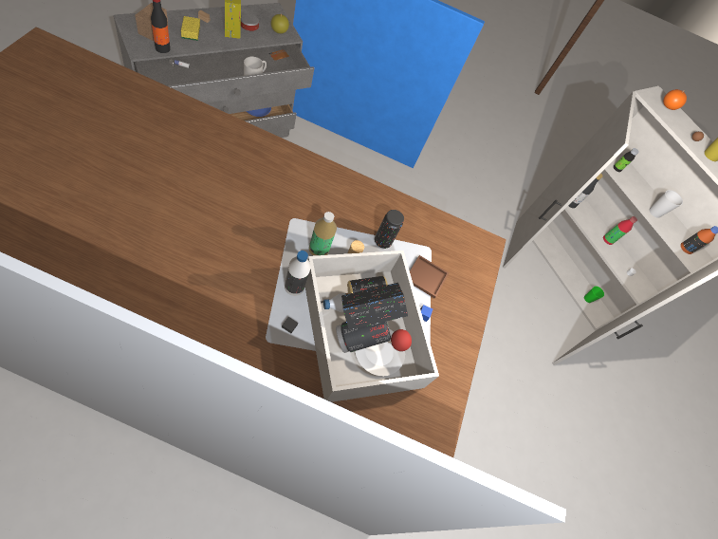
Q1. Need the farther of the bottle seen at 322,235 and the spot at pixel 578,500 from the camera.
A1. The spot at pixel 578,500

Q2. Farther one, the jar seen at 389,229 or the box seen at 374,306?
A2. The jar

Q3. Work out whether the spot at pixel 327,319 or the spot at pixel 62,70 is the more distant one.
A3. The spot at pixel 62,70

